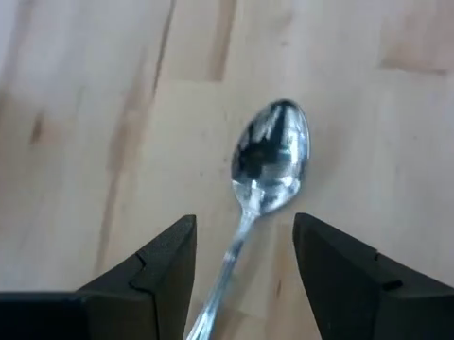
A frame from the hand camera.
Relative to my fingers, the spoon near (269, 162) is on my right.
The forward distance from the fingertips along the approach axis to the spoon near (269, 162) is 46 millimeters.
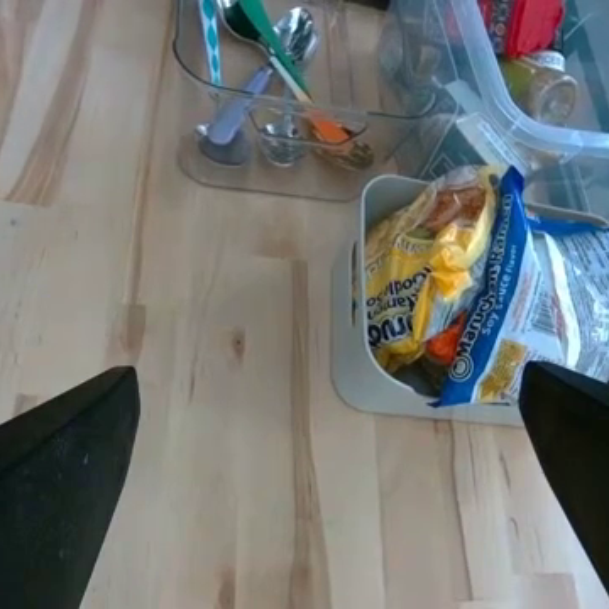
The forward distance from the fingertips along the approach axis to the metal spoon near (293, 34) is 429 millimeters.
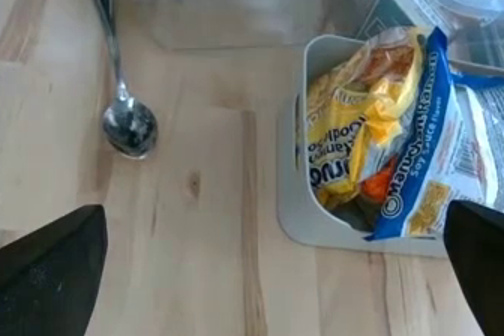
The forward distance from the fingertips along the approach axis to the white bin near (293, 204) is 207 millimeters.
